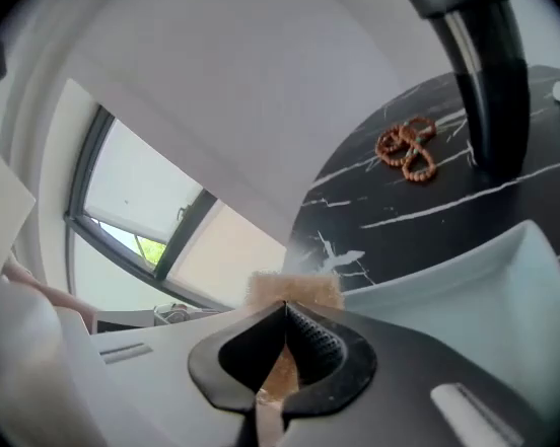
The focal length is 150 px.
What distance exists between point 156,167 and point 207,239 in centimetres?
61.1

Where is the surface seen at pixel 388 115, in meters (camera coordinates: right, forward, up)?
(0.262, 0.281, 0.269)

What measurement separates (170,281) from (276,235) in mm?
1123

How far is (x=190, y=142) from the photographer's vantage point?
1.555 feet

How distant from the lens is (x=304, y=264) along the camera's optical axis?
0.783 ft

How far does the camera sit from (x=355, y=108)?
0.514m

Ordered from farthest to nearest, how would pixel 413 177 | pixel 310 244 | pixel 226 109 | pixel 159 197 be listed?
pixel 159 197
pixel 226 109
pixel 310 244
pixel 413 177

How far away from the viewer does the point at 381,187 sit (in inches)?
7.85

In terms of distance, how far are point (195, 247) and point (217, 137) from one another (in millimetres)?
867

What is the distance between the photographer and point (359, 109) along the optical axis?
1.694ft

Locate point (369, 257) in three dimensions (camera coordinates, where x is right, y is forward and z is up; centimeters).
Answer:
(10.4, 16.0, -4.0)

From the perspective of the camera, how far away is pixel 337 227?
228 mm

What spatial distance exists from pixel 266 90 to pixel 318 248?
56.7 cm

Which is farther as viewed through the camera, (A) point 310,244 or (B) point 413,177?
(A) point 310,244

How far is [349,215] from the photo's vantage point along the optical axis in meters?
0.223

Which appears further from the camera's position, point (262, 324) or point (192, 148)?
point (192, 148)

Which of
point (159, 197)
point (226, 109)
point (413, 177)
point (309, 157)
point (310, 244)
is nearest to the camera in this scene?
point (413, 177)

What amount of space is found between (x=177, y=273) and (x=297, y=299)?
4.587 ft

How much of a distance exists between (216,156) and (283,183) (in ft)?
0.909

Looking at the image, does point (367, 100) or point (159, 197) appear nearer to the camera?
point (367, 100)

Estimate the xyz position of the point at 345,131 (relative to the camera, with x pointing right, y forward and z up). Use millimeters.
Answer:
(268, 551, 384)

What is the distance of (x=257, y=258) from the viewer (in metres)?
1.192

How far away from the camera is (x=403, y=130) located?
18.3 cm
